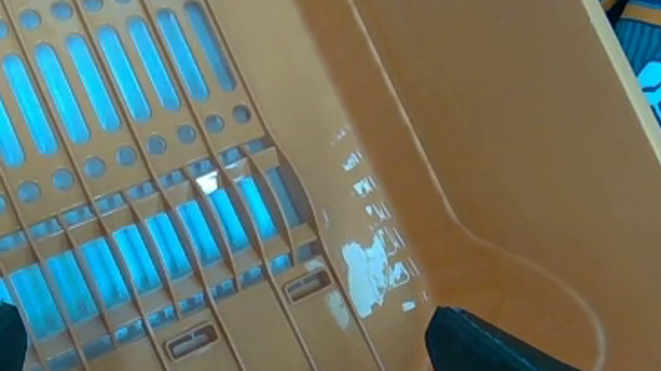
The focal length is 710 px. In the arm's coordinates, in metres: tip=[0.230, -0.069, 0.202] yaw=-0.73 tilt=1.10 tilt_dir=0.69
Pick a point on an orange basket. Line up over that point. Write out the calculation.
Orange basket: pixel (473, 98)
Spot straight below the gripper: (118, 353)
Gap right in the picture ~ 0.132 m
Gap up in the picture ~ 0.106 m
Picture right, in the arm's axes = (cos(yaw), sin(yaw)) = (cos(-0.73), sin(-0.73)) = (0.745, -0.667)
Picture up, in the arm's axes = (-sin(yaw), cos(yaw)) = (0.667, 0.745)
Move = gap right * picture right + gap up * picture up = 0.132 * (0.745, -0.667) + 0.106 * (0.667, 0.745) = (0.169, -0.009) m
New position = tip + move = (0.230, -0.069) + (0.169, -0.009) = (0.399, -0.078) m
Length of the move = sqrt(0.169**2 + (-0.009)**2) = 0.169 m
Lined up before the move (within 0.02 m)? 0.169 >= 0.02, so no
